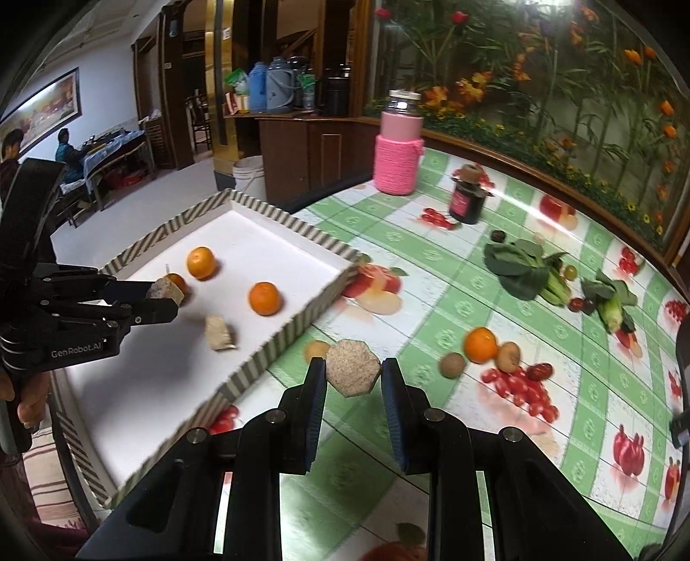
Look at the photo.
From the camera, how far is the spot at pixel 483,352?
around 20.6cm
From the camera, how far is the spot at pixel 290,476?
around 14.7cm
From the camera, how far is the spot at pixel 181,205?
around 194.4cm
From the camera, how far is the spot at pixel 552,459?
around 14.8cm
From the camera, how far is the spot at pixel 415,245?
around 33.4cm
